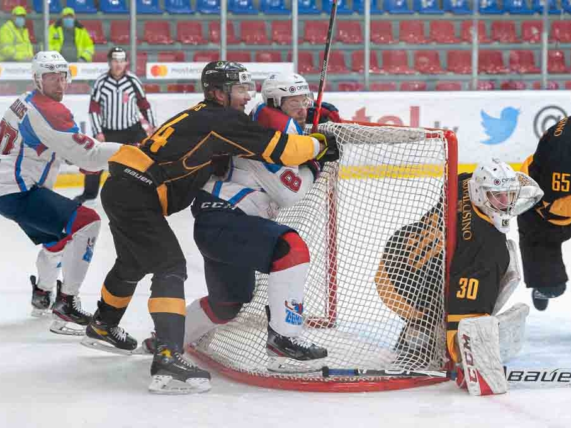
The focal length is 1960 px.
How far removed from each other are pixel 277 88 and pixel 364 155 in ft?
1.47

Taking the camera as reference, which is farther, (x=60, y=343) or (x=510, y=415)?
(x=60, y=343)

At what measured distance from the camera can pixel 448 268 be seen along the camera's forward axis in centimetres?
648

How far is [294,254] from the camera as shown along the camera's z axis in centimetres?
609

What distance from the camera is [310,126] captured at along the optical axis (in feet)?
23.5

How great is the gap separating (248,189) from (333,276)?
995 mm

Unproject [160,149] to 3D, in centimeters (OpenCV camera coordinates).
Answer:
(-39, -20, 620)

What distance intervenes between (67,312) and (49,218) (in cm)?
39

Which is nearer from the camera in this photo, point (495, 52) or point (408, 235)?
point (408, 235)

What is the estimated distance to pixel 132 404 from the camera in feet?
19.5

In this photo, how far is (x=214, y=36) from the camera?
1684cm

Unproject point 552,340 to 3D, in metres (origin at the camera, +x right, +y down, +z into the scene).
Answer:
(1.04, 0.49, 7.65)

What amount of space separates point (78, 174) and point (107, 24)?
4.32 feet

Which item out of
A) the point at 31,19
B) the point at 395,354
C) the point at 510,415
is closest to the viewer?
the point at 510,415

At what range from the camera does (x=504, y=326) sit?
20.8 feet

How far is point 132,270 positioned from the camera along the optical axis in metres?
6.68

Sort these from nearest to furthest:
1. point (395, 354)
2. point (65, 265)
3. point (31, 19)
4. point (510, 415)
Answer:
point (510, 415)
point (395, 354)
point (65, 265)
point (31, 19)

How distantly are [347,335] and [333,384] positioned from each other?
0.90 meters

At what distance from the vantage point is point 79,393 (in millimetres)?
6192

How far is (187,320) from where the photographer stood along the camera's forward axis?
7.03 m

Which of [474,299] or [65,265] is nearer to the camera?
[474,299]

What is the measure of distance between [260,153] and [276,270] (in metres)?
0.37

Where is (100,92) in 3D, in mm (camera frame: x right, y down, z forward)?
(-1390, -915, 14752)
